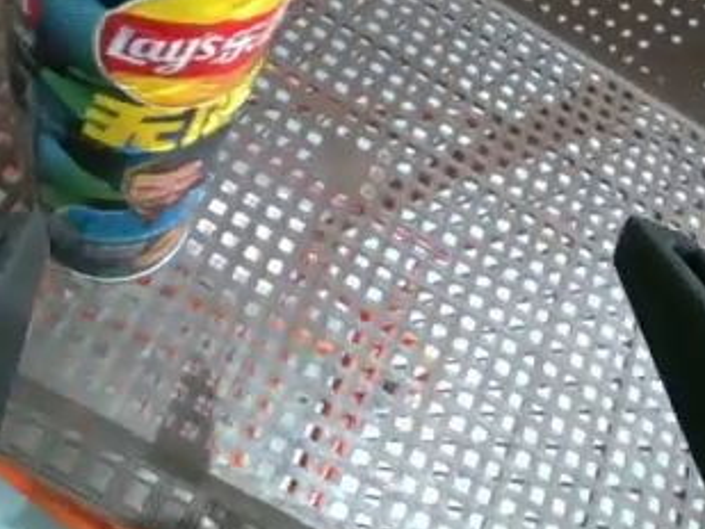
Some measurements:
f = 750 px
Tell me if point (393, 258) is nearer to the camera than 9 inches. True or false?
false
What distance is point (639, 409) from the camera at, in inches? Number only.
14.8
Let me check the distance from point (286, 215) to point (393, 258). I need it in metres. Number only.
0.054
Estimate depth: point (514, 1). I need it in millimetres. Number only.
419
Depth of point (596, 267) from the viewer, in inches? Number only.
15.6
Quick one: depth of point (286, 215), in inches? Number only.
13.7
